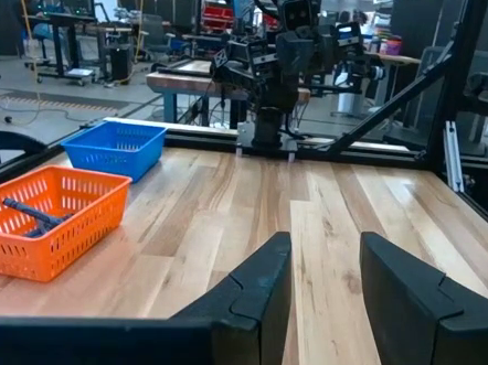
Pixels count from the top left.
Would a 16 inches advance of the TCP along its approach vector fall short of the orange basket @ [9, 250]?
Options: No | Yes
No
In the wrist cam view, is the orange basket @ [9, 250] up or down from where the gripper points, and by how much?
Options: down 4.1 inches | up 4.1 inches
down 4.1 inches
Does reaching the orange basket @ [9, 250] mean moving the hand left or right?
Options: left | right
left
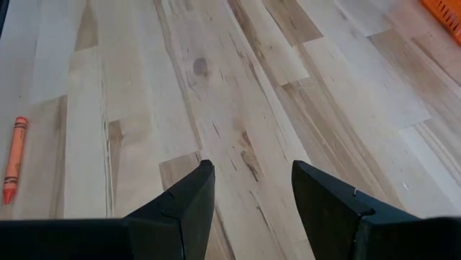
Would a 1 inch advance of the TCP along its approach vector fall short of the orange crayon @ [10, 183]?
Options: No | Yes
Yes
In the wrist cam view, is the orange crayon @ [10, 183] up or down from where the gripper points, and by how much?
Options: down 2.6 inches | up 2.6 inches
down 2.6 inches
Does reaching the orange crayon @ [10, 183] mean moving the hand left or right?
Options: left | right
left
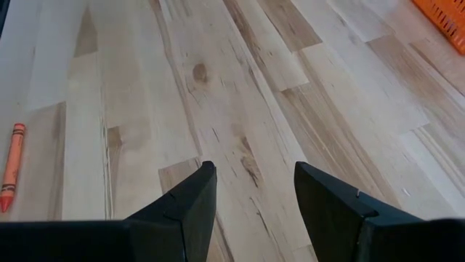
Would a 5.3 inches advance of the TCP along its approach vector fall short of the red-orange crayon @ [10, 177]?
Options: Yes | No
No
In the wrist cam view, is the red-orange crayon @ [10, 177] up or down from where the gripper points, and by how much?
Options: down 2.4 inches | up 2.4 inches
down 2.4 inches
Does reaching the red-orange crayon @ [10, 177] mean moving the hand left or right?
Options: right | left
left
